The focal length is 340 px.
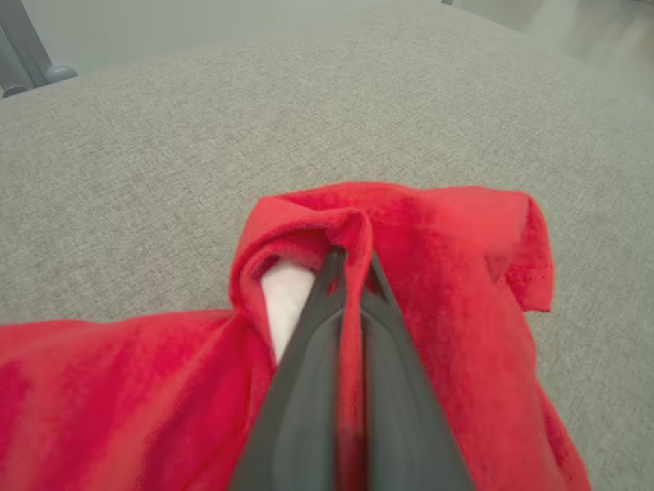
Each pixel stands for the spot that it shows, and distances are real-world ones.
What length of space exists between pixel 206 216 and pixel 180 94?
99 millimetres

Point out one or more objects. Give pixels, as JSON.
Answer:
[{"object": "garment", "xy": [449, 272]}]

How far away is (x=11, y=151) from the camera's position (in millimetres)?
166

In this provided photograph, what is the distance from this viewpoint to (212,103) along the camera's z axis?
201 millimetres

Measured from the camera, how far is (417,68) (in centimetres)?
26.9

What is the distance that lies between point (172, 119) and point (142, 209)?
66mm

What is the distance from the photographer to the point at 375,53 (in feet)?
0.907

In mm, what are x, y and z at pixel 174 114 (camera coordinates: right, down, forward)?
(-88, -76, 192)

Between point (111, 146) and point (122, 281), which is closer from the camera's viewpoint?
point (122, 281)

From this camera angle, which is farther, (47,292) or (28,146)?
(28,146)

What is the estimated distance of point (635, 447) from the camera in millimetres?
126

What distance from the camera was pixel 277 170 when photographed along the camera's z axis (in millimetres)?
173

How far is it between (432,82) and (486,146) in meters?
0.080

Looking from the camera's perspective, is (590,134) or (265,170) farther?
(590,134)

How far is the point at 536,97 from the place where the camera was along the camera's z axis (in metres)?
0.272

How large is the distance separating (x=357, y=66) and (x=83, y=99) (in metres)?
0.188

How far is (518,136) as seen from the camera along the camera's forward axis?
232mm

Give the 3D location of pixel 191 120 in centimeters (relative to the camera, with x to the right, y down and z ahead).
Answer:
(-7.7, -7.2, 19.0)
